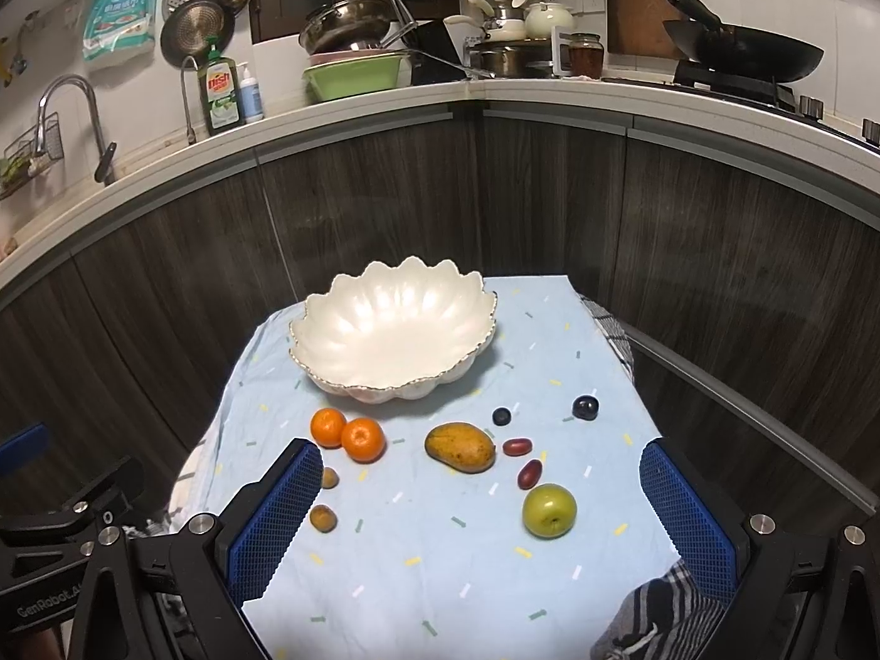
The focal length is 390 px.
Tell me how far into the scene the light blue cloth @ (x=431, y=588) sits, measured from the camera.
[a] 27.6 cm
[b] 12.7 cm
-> a
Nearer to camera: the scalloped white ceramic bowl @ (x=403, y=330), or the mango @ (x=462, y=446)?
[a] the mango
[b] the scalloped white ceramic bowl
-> a
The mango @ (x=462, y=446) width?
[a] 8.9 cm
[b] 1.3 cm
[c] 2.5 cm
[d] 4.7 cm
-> d
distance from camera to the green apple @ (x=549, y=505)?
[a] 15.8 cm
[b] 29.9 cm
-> b
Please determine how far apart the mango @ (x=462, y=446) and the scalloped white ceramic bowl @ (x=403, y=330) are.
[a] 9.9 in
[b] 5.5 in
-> a
